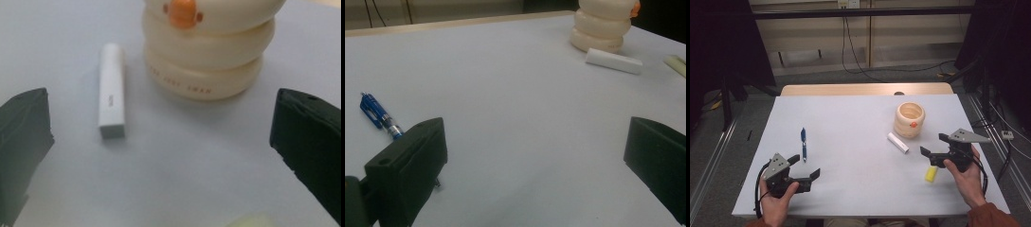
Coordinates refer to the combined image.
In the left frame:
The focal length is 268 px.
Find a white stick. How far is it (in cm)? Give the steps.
Location: (112, 90)
Edge pixels: (100, 90), (124, 90)
Apparent span = 124 - 100 = 24 px
True span ≈ 1.9 cm
Depth = focal length × true span / apparent span = 268 × 1.9 / 24 = 21.2 cm
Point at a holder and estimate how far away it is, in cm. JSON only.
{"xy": [211, 19], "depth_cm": 16.1}
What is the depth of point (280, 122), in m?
0.09
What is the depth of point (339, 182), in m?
0.07
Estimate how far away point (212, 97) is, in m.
0.21
